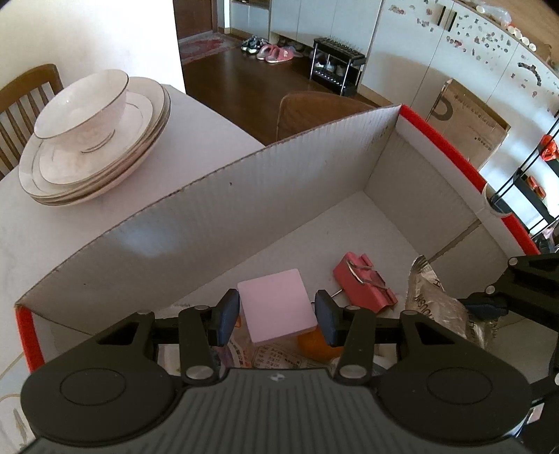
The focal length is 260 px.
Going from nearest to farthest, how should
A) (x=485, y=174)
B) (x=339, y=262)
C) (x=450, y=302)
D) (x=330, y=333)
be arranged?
(x=330, y=333) < (x=450, y=302) < (x=339, y=262) < (x=485, y=174)

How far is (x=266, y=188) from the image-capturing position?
0.491 ft

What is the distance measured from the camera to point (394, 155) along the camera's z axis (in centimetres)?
19.5

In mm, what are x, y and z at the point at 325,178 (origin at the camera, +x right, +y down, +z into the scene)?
(35, -39, 186)

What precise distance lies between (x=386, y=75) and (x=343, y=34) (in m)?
0.43

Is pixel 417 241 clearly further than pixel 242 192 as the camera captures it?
Yes

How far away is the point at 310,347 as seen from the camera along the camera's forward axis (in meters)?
0.16

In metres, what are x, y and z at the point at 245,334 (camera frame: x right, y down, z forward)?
(-0.022, 0.073, 0.178)

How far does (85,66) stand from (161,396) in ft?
3.58

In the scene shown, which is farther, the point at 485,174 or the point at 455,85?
the point at 485,174

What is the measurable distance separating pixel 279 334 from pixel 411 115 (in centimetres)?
17.5

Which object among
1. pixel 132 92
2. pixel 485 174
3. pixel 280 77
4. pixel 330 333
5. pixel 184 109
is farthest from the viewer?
pixel 280 77

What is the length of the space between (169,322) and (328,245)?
15.6 centimetres

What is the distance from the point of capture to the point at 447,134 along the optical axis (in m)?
1.20

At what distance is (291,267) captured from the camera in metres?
0.21

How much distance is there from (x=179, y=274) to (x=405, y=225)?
197mm

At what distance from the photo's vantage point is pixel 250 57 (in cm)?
189.9

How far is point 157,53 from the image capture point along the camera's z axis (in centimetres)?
80.2

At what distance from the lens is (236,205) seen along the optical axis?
0.472ft

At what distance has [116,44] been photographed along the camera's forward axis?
0.64 m

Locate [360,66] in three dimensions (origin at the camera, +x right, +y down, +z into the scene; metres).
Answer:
(0.576, -1.149, 1.479)

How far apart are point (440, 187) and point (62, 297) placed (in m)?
0.25

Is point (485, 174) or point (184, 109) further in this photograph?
point (485, 174)
